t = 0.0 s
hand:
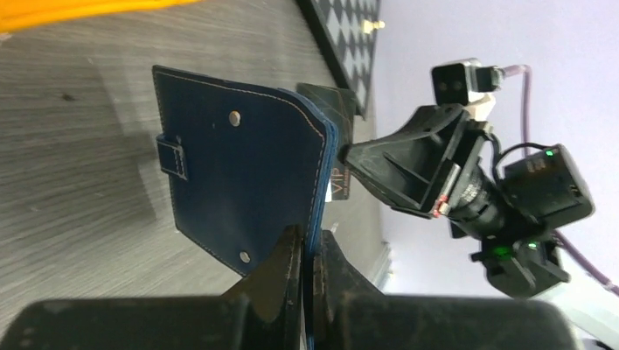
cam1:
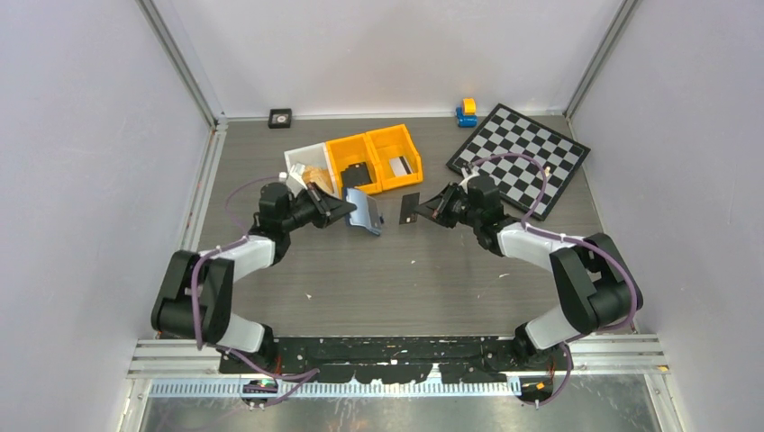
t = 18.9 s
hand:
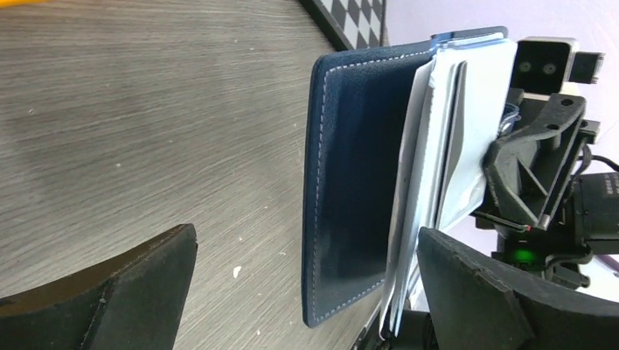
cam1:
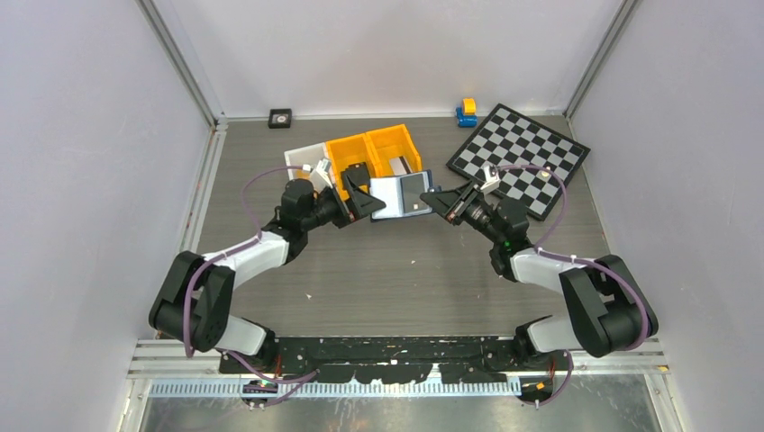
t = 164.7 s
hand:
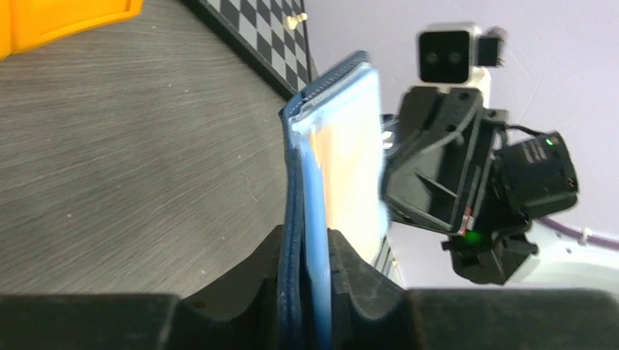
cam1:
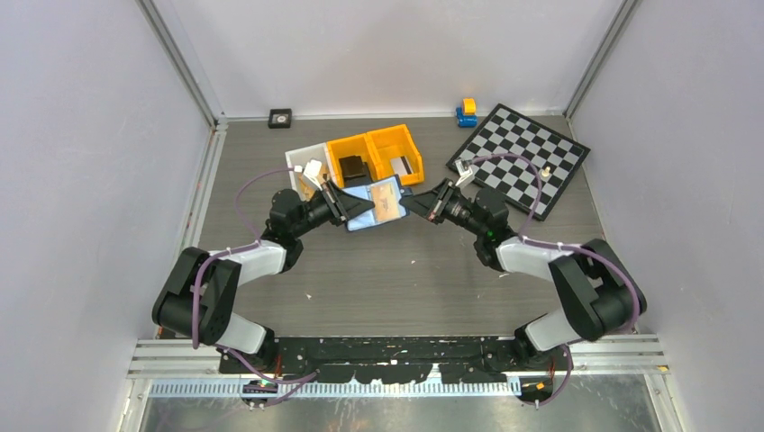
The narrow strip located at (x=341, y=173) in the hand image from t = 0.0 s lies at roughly 29.4 cm from the camera.
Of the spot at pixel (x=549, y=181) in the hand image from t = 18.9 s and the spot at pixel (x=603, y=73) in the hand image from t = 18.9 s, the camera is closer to the spot at pixel (x=549, y=181) in the hand image from t = 18.9 s.
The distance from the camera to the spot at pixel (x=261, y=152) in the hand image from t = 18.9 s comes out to 35.9 cm.
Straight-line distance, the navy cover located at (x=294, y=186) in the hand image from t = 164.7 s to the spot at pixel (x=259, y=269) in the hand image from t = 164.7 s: 3.1 cm.
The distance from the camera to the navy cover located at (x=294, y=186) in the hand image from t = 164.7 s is 11.8 cm.
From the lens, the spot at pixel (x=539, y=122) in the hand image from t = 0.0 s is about 69.6 cm away.
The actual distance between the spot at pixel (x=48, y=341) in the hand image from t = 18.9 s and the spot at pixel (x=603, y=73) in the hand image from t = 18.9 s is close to 75.4 cm.
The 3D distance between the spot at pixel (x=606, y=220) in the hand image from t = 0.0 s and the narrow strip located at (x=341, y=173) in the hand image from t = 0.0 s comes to 66.5 cm.
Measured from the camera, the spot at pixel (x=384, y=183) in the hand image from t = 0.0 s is 30.4 cm away.
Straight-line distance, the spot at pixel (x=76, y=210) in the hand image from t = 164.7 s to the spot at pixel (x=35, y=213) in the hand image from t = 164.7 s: 2.5 cm.
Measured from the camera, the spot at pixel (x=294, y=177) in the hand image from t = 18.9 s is 40.1 cm away.
